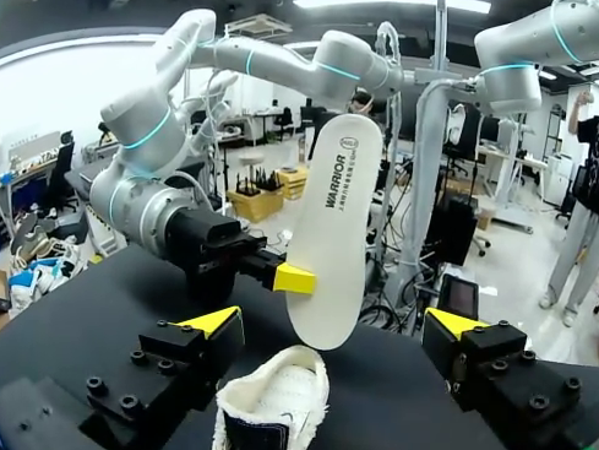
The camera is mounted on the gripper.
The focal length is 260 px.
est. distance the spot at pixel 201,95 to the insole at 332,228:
1313mm
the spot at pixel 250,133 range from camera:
5832mm
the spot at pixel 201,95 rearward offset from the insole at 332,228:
955mm
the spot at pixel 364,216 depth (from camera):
234mm
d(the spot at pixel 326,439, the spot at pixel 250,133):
6231mm
